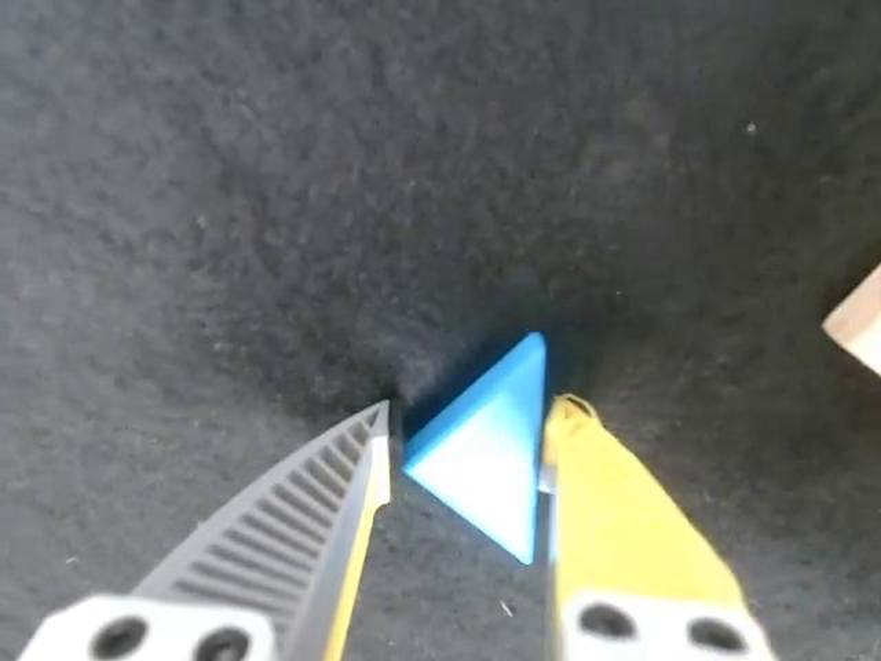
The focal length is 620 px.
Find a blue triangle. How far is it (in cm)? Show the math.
Position in the image: (472, 455)
Edge pixels: (411, 440), (538, 449)
Size in pixels = sqrt((538 - 411)^2 + (449 - 440)^2) = 127 px
Actual size ≈ 2.7 cm
Depth = focal length * actual size / size in pixels = 620 * 2.7 / 127 = 13.2 cm
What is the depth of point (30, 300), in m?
0.123
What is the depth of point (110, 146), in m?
0.110
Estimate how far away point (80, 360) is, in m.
0.129
